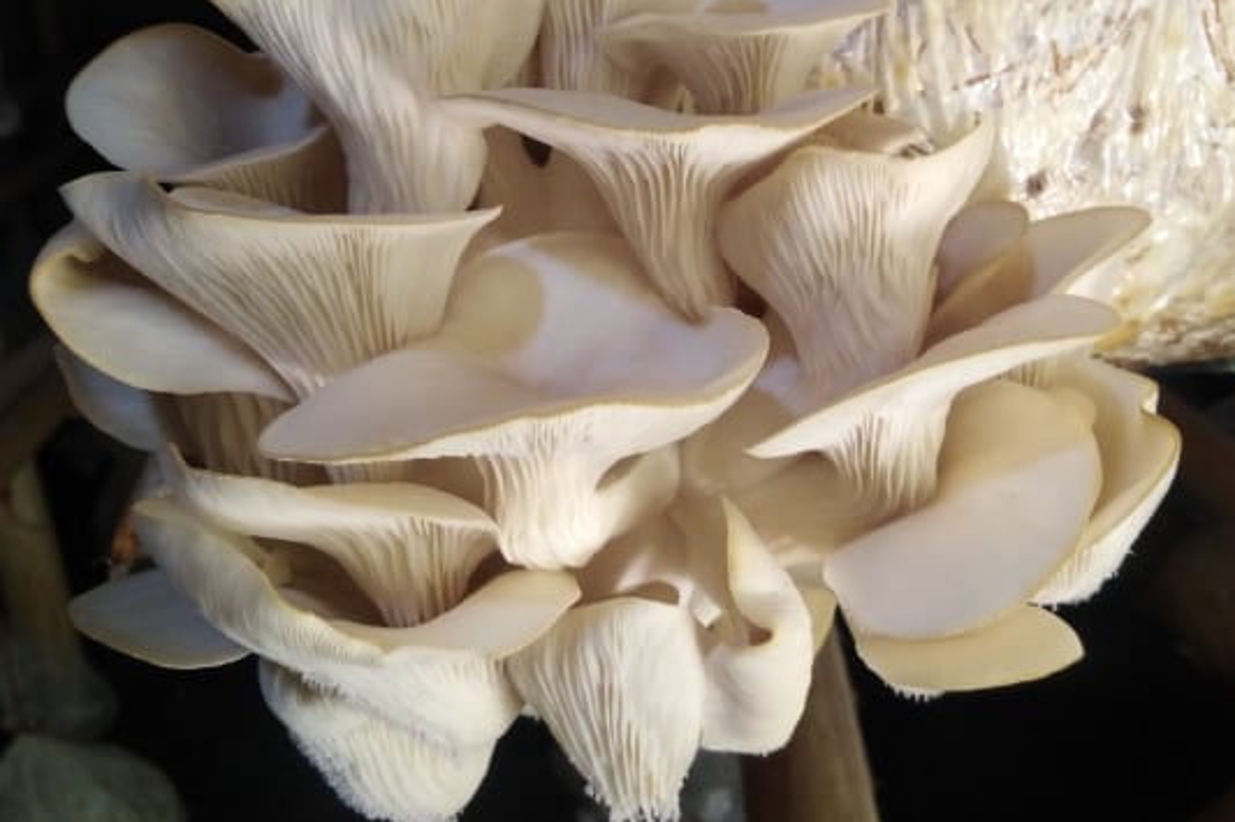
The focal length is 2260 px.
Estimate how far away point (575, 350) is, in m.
0.376
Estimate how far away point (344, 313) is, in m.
0.369
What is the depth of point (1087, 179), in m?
0.460
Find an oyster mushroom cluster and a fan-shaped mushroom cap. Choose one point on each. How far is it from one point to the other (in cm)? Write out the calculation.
Oyster mushroom cluster: at (571, 343), depth ≈ 37.7 cm
Fan-shaped mushroom cap: at (541, 390), depth ≈ 37.0 cm
Offset across the image ≈ 0.9 cm
Depth offset = 37.7 - 37.0 = 0.7 cm
Total distance = sqrt(offset across the image^2 + depth offset^2) = sqrt(0.9^2 + 0.7^2) = 1.1 cm
